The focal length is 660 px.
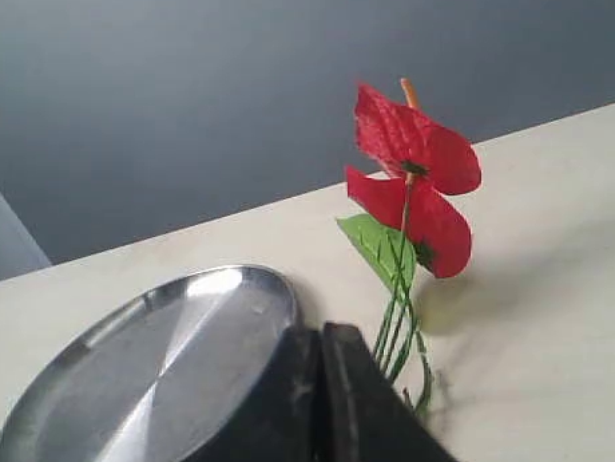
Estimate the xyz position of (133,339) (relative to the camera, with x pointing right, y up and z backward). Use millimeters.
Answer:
(-156, -97, -604)

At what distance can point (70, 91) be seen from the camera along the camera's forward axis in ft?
3.477

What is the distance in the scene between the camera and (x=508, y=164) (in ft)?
1.972

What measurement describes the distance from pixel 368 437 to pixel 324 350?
2.4 centimetres

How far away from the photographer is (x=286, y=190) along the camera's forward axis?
1.070 metres

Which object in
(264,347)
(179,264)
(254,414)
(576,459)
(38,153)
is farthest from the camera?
(38,153)

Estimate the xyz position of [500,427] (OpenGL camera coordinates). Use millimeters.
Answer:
(106, -107, -365)

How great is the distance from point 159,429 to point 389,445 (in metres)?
0.437

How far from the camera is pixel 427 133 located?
0.410m

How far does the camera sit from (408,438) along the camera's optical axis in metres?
0.081

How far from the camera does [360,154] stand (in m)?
1.003

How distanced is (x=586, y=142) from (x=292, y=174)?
0.546 metres

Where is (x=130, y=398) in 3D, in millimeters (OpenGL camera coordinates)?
(-139, -131, -533)

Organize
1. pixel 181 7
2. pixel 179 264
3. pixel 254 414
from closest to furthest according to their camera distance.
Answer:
pixel 254 414
pixel 179 264
pixel 181 7

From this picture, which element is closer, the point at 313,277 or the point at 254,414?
the point at 254,414

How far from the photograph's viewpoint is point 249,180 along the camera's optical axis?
1.075 meters

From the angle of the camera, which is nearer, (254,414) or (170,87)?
(254,414)

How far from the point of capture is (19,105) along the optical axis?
1100mm

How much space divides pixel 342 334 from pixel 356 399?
23 millimetres

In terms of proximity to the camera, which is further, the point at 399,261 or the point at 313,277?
the point at 313,277

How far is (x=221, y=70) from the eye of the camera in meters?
0.977

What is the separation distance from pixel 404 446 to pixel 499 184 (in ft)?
1.733

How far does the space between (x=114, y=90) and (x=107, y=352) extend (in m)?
0.561
